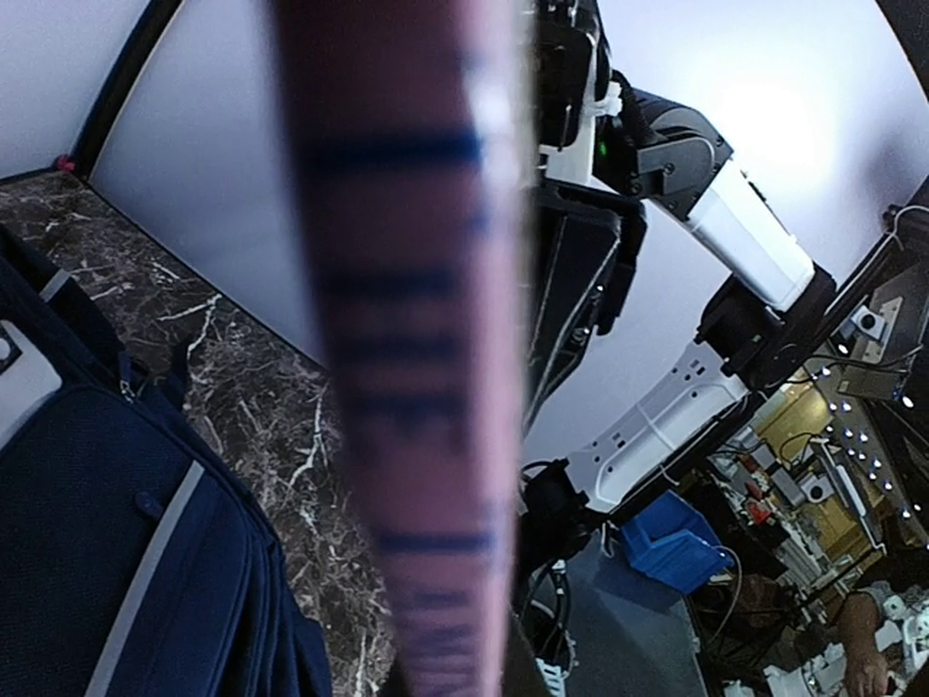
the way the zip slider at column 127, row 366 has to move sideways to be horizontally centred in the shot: right.
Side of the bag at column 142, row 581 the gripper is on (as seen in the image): right
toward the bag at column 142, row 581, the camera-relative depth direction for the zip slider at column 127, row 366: closer
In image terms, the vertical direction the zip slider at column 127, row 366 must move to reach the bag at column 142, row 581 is down.
